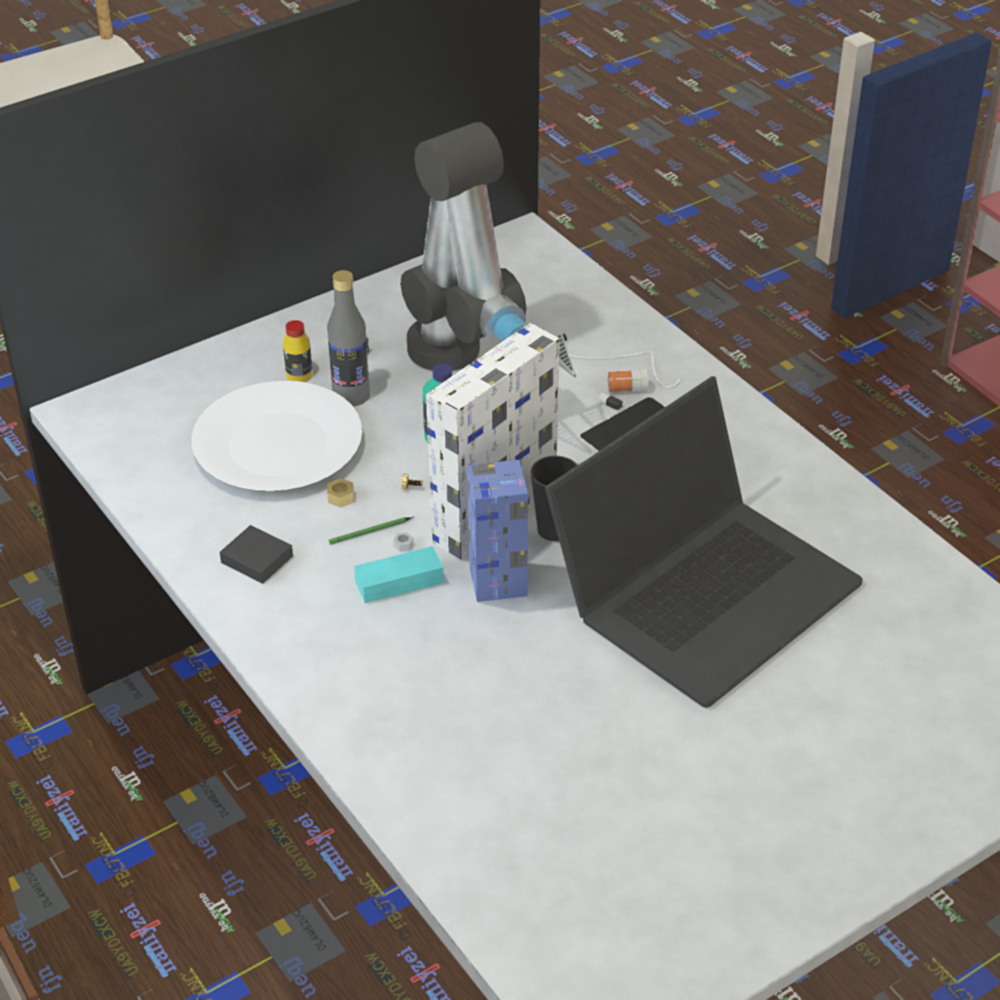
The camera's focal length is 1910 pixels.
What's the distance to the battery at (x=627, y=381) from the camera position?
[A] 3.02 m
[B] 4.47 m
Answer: A
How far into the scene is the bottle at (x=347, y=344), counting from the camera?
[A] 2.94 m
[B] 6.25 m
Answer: A
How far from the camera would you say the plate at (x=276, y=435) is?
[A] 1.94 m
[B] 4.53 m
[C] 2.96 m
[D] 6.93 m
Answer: C
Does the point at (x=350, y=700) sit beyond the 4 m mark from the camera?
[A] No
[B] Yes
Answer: A
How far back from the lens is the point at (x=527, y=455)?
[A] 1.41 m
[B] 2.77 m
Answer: B
